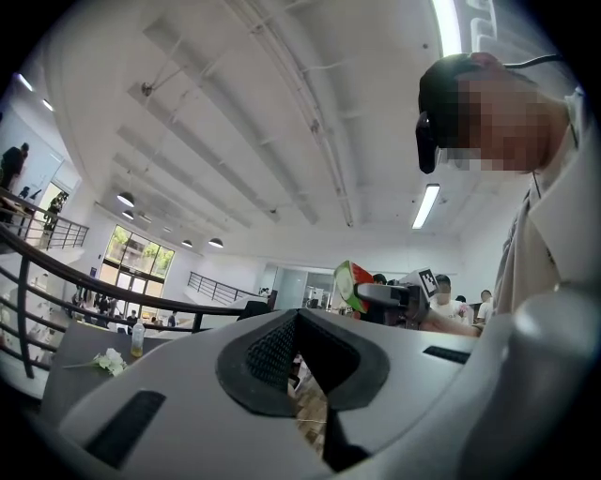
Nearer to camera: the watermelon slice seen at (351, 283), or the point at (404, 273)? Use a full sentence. Between the watermelon slice seen at (351, 283) and the point at (404, 273), the lens is nearest to the watermelon slice seen at (351, 283).
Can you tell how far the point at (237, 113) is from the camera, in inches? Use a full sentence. The z-distance from the camera to the point at (237, 113) is 70.2 inches.
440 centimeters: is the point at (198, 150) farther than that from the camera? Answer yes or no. no
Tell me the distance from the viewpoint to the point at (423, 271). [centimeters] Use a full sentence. The depth of the point at (423, 271) is 21.4 centimeters.
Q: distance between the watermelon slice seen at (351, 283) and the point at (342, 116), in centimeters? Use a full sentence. The distance of the watermelon slice seen at (351, 283) from the point at (342, 116) is about 227.4 centimeters.
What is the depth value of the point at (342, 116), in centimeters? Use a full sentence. The depth of the point at (342, 116) is 154.1 centimeters.
